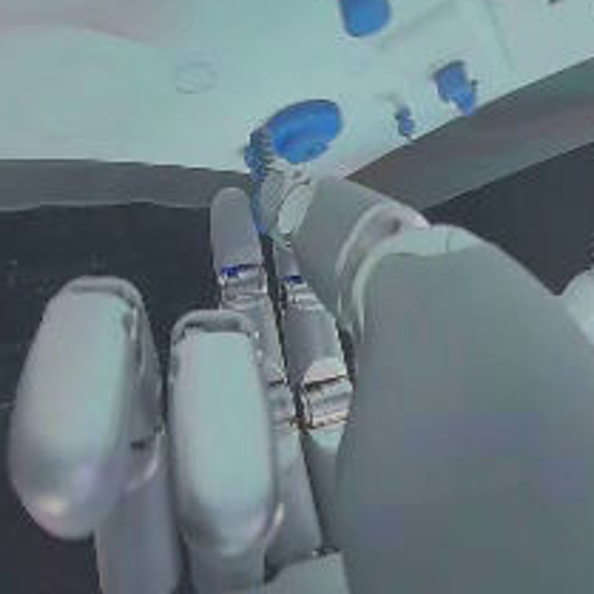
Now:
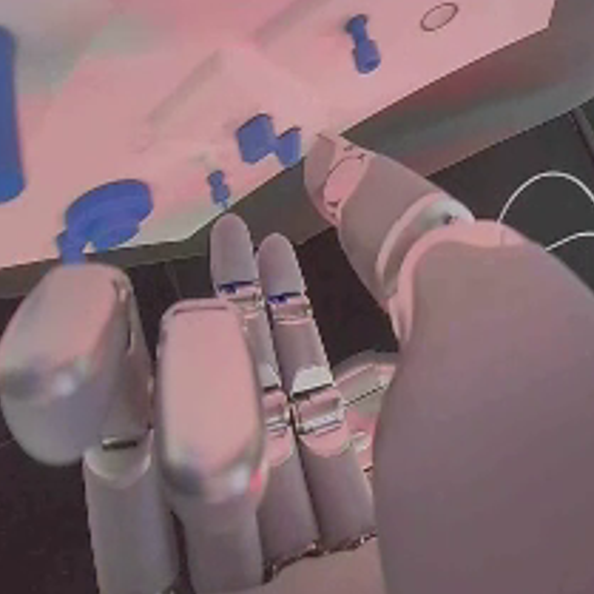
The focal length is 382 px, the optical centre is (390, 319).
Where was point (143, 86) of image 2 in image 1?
[392, 8]
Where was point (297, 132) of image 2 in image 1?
[476, 85]
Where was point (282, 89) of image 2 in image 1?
[483, 43]
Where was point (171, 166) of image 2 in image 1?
[369, 95]
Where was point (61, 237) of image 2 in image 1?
[250, 147]
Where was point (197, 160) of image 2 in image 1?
[390, 95]
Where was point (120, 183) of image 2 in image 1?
[320, 102]
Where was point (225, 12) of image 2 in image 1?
out of view
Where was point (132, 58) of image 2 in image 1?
out of view
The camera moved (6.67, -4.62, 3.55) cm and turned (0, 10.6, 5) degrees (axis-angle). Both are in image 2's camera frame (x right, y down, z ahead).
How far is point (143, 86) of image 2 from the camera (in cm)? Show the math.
Same point in image 1: (392, 8)
Lens distortion: too large to triangulate
Depth by eye ≈ 13.6 cm
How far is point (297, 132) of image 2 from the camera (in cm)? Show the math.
Same point in image 1: (476, 85)
Lens distortion: too large to triangulate
Depth by eye ≈ 24.6 cm
